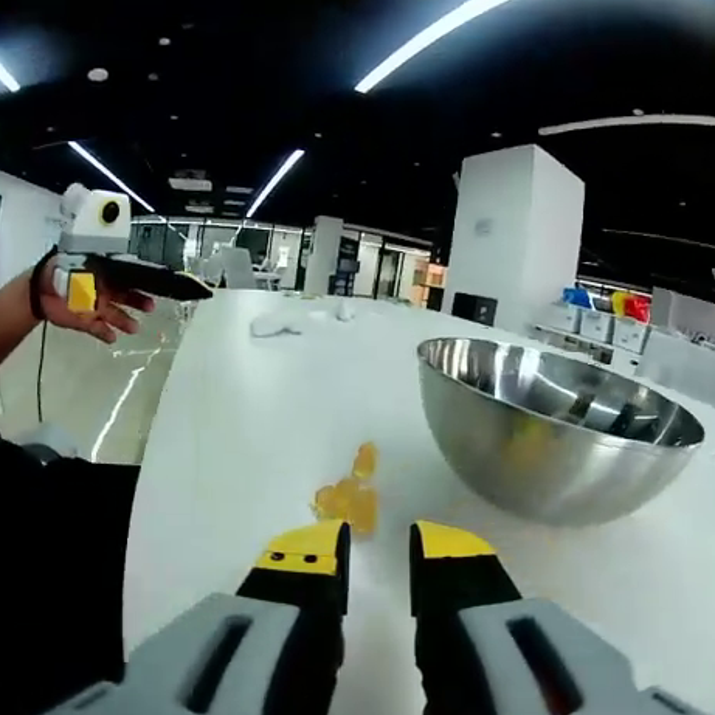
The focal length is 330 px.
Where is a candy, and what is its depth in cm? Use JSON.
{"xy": [349, 492], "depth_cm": 19.1}
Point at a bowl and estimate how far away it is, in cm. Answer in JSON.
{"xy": [559, 445], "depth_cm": 10.9}
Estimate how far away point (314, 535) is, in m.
0.084
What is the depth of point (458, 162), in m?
3.637
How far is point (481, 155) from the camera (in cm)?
297.5
